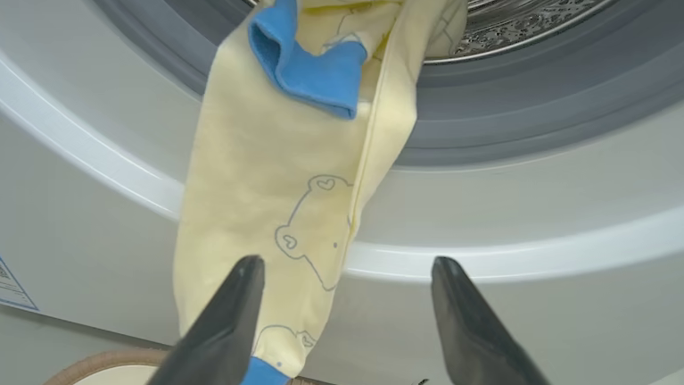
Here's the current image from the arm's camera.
**Seen from the camera, which is farther off, pixel x=294, y=141 or pixel x=504, y=306?**
pixel x=504, y=306

**Seen from the camera, which is farther off, pixel x=449, y=77 or pixel x=167, y=66?**
pixel x=449, y=77

**Seen from the camera, which is farther off, pixel x=495, y=56 or pixel x=360, y=58?**
pixel x=495, y=56

**Looking at this photo, what's the depth of pixel x=610, y=238?**
8.3 inches

**What distance separates pixel x=360, y=58 from pixel x=495, y=56?**
3.2 inches

